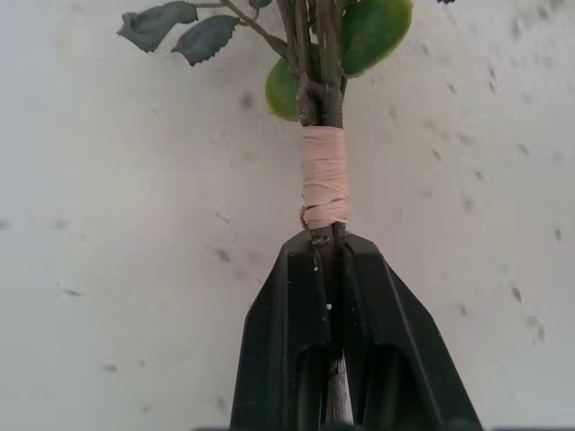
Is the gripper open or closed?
Closed around the stems

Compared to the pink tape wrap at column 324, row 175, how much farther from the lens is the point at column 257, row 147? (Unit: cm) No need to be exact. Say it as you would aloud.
five centimetres

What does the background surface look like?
It is a pale, whitish surface with scattered dark specks.

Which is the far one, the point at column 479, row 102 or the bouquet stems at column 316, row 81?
the point at column 479, row 102

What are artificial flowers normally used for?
They are normally used for decoration.

